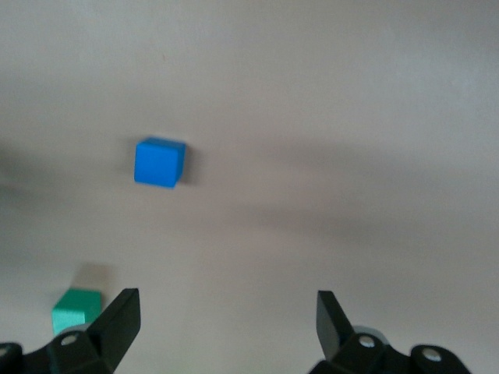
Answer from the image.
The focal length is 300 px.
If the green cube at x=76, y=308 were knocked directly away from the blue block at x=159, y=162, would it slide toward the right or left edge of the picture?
Left.
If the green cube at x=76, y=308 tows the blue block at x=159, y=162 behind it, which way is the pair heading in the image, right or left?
Left.
